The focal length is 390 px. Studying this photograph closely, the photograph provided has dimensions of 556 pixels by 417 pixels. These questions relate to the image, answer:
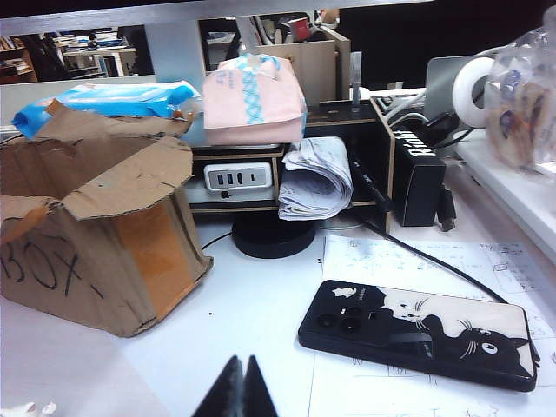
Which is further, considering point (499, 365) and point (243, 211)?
point (243, 211)

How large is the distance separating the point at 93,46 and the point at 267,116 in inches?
157.16

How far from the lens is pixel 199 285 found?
405 mm

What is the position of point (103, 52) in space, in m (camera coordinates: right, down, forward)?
(-1.632, -1.409, 3.619)

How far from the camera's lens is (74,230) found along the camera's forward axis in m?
0.279

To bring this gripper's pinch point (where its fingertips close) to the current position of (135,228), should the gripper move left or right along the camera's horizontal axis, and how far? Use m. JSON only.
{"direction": "left", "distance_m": 0.106}

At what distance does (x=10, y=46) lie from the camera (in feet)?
10.521

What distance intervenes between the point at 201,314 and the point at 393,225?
257 millimetres

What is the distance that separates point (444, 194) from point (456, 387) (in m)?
0.247

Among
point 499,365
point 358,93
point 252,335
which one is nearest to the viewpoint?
point 499,365

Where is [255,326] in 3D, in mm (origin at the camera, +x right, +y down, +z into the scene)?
(-24, 104, 346)

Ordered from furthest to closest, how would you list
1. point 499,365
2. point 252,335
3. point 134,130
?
point 134,130 > point 252,335 > point 499,365

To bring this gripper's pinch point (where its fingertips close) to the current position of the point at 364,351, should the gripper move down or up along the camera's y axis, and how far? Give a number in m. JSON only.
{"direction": "down", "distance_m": 0.072}

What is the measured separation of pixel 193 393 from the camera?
288mm

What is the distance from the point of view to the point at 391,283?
0.387m

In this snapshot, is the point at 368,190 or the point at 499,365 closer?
the point at 499,365

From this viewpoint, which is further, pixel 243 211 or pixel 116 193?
pixel 243 211

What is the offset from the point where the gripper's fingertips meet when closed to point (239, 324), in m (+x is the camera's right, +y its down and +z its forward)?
(-0.030, 0.067, 0.254)

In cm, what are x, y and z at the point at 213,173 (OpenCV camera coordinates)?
(-8.0, -3.9, 45.2)

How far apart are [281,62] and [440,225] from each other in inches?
11.20

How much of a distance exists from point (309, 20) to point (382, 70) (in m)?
0.404

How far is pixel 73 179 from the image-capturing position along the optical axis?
1.390ft

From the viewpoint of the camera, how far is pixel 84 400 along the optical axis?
0.948 feet

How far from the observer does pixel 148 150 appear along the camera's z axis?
312 mm

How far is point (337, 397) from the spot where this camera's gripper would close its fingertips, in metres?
0.208

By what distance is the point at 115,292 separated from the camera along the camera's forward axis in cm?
31.3

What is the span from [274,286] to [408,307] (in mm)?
130
